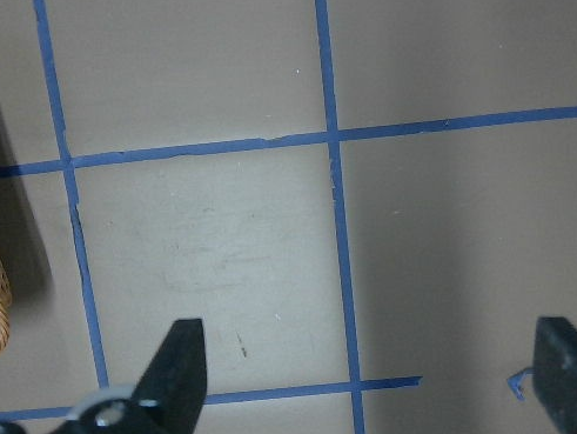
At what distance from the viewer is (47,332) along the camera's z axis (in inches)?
21.10

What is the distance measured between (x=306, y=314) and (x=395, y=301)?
3.29 inches

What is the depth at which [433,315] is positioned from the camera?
0.51 meters

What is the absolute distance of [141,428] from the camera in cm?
9.9

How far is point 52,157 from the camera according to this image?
1.647ft

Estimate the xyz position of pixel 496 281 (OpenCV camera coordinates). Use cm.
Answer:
(19.1, 6.0, 49.4)

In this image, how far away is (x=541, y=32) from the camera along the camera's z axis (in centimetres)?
44.9

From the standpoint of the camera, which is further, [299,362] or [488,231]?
[299,362]

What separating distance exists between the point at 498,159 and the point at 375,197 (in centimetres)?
11.4

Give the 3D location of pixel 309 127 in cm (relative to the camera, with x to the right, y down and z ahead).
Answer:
(1.9, -7.8, 48.0)

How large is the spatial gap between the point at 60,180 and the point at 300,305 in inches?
9.55

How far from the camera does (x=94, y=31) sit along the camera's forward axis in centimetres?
47.8

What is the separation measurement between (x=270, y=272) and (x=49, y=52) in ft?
0.89

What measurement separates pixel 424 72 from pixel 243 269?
0.24 meters

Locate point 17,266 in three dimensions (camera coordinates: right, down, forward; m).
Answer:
(-0.248, 0.045, 0.525)

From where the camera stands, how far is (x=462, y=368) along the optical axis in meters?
0.51

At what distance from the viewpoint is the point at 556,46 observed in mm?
450

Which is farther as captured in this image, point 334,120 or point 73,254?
point 73,254

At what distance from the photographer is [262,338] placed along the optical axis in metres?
0.52

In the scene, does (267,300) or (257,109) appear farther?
(267,300)

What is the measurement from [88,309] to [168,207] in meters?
0.12
